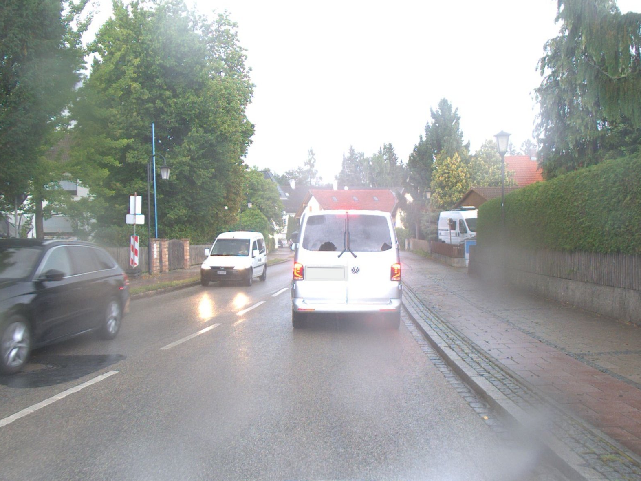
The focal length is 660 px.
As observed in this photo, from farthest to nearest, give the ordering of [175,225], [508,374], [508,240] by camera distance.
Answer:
[175,225]
[508,240]
[508,374]

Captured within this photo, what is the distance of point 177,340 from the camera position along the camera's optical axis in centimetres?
992

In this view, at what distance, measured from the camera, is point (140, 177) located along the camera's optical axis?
32.1 meters

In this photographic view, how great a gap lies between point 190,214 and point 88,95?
40.1ft

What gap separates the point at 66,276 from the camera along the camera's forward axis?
27.7ft

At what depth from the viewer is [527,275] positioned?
1657 cm

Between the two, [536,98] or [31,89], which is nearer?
[31,89]

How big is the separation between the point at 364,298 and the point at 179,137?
85.4 ft

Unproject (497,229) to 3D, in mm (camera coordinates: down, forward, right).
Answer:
(-323, 20416, 5470)

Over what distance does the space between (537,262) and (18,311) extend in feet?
39.4

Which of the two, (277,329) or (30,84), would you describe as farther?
(30,84)

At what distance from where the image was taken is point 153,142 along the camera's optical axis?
3441 centimetres

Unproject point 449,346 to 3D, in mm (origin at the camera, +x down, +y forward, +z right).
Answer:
(1371, 8971, 1754)

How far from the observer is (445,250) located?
35801 millimetres

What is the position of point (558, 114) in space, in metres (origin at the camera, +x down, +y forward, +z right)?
(-3.51, 19.26, 6.96)

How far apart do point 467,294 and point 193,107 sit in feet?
65.5

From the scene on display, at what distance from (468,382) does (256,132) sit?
3815 cm

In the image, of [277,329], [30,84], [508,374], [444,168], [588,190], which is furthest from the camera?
[444,168]

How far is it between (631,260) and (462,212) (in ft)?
88.8

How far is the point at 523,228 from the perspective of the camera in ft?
55.0

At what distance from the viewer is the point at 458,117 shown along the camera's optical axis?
49.8 metres

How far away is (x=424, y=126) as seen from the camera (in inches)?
1977

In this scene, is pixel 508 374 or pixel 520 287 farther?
pixel 520 287
